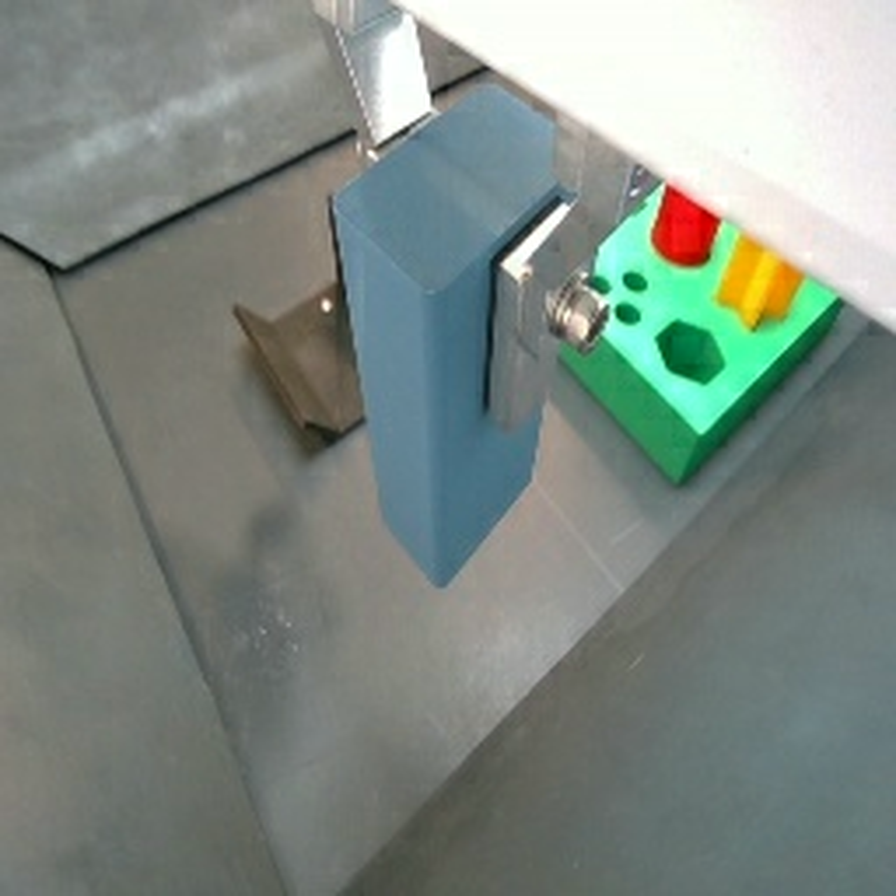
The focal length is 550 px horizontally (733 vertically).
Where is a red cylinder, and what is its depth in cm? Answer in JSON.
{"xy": [684, 232], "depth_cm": 44.5}
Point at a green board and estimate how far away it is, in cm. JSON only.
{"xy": [659, 362], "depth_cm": 40.9}
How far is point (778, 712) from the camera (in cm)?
23.4
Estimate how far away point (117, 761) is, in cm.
27.6
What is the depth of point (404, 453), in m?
0.144
